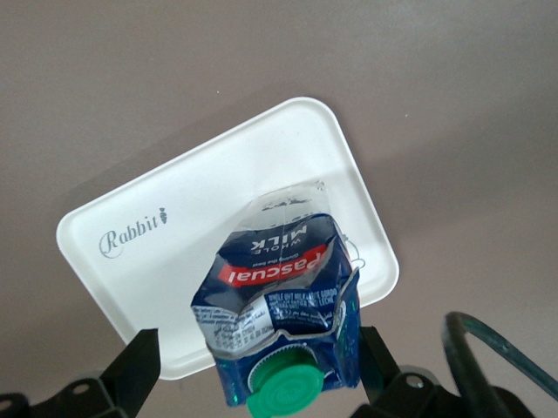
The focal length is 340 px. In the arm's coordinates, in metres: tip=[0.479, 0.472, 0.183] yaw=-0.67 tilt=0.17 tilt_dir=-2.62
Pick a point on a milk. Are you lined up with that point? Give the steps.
Milk: at (283, 306)
Spot straight below the gripper: (258, 332)
Gap right in the picture ≈ 0.014 m
Gap up in the picture ≈ 0.026 m
Picture right, in the arm's axes = (cos(yaw), sin(yaw)) = (cos(-0.67), sin(-0.67)) = (0.784, -0.621)
Picture up, in the arm's axes = (-sin(yaw), cos(yaw)) = (0.621, 0.784)
Move = gap right × picture right + gap up × picture up = 0.014 × (0.784, -0.621) + 0.026 × (0.621, 0.784) = (0.027, 0.012) m
New position = tip + move = (0.479, 0.472) + (0.027, 0.012) = (0.506, 0.484) m
Length of the move = √(0.027² + 0.012²) = 0.030 m
Lined up (within 0.02 m)? 0.030 ≥ 0.02, so no
